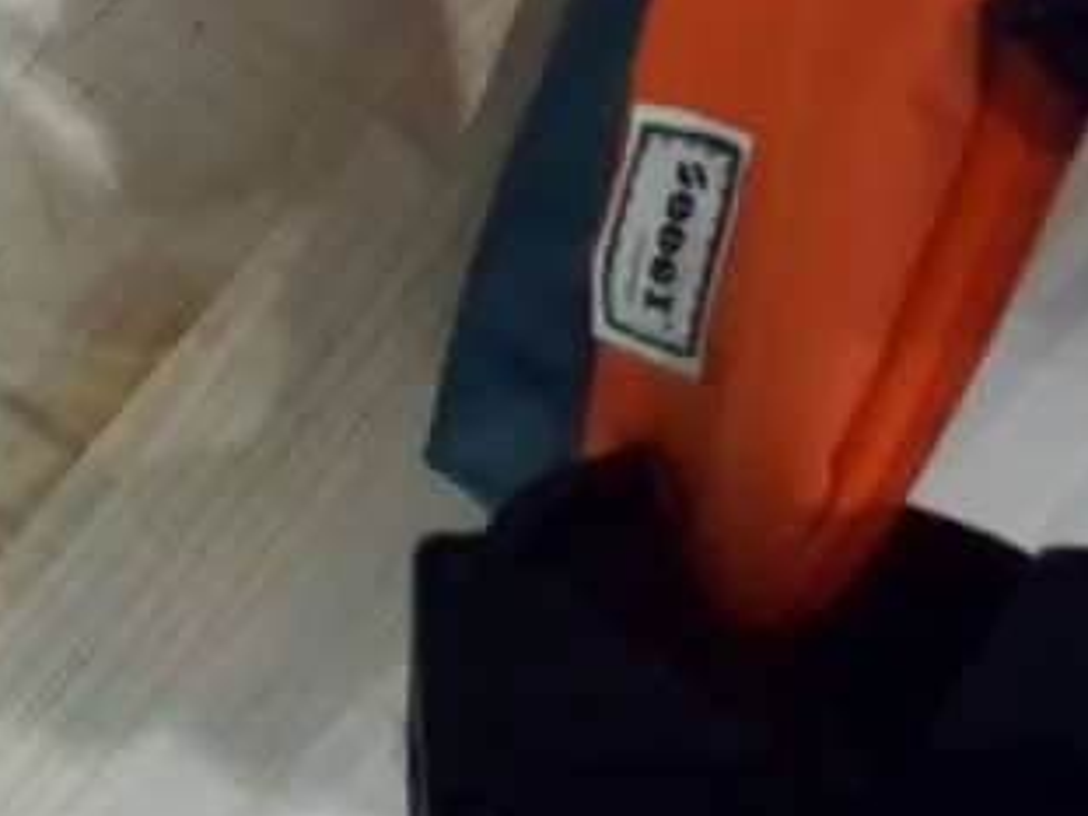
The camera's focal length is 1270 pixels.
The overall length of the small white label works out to 3 centimeters.
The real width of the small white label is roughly 2 centimeters.
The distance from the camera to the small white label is 18 centimeters.
